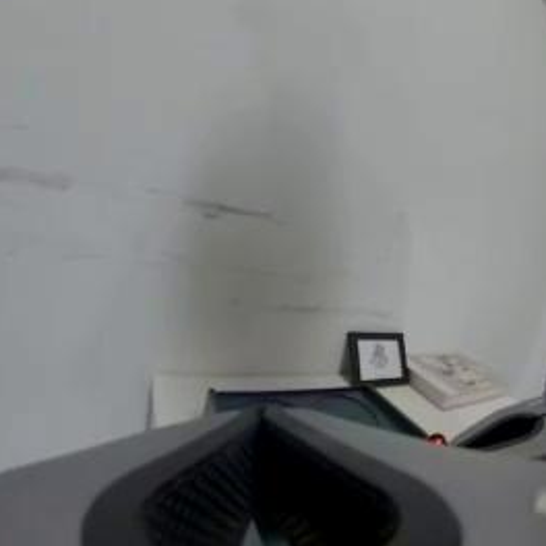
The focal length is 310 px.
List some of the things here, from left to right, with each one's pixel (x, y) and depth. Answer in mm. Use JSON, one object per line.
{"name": "dark gray tray", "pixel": [362, 406], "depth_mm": 384}
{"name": "white book", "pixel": [449, 381], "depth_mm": 560}

